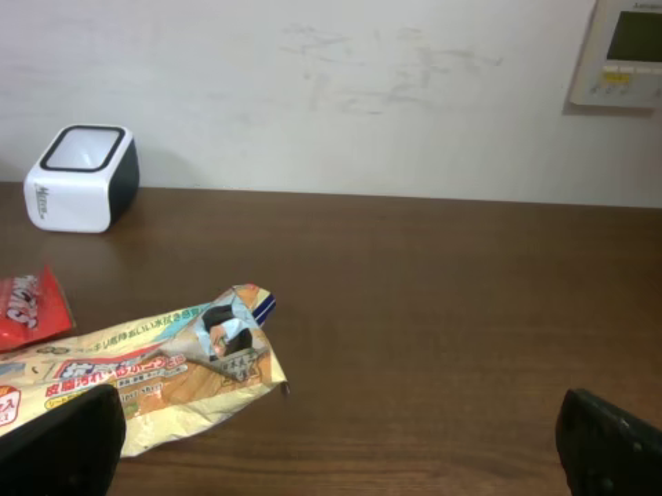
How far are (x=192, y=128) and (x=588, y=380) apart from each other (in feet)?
1.700

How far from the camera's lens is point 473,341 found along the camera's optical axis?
1.213 ft

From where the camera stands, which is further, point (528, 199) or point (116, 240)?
point (528, 199)

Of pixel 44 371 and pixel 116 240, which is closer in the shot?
pixel 44 371

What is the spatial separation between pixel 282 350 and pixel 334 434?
0.086 m

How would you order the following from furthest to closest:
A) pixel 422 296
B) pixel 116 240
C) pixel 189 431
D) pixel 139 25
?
1. pixel 139 25
2. pixel 116 240
3. pixel 422 296
4. pixel 189 431

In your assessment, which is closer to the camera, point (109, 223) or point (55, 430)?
point (55, 430)

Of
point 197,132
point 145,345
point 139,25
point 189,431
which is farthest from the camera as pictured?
point 197,132

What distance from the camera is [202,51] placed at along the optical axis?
1.764 ft

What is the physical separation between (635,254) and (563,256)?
0.097 metres

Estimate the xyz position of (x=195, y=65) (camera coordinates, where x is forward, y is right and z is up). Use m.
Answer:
(0.546, -0.165, 0.223)

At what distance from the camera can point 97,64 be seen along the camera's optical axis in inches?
21.41

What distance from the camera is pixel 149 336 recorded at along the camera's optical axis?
0.314 m

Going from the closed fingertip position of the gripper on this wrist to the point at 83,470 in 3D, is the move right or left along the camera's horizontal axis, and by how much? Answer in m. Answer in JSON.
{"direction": "left", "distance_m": 0.047}

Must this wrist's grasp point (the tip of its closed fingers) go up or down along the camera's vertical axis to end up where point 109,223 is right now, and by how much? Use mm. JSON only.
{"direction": "up", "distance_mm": 61}

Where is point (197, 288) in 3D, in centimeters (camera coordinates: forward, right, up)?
(41.7, -12.3, -3.8)

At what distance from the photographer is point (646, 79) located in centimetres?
54.7

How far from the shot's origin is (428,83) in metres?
0.554

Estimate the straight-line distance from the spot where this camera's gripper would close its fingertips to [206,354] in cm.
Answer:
18.7

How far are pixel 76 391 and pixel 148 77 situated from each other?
42.6 centimetres

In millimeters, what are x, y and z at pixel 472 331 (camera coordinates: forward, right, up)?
(380, 121, -71)

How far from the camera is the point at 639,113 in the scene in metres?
0.573

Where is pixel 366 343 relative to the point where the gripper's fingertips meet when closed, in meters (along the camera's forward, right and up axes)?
(0.267, 0.027, -0.043)

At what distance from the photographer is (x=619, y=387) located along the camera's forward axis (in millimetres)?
331

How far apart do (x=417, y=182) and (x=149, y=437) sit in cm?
47.1

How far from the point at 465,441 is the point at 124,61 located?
550 millimetres

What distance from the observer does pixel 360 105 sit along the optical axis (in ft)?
1.864
